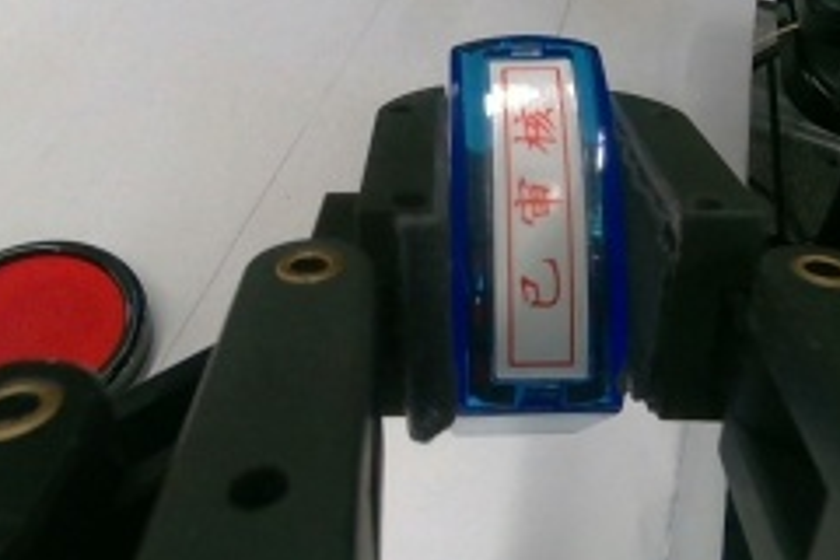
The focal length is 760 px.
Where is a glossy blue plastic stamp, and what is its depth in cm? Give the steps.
Location: (537, 166)
Edges: (531, 36), (542, 428)
Size in the image = √((542 - 531)² + (428 - 36)²) = 392 px
Actual size ≈ 5.5 cm
Depth = focal length × actual size / size in the image = 760 × 5.5 / 392 = 10.7 cm
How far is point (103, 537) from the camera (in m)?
0.062
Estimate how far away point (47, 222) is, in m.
0.281
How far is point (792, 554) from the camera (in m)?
0.070
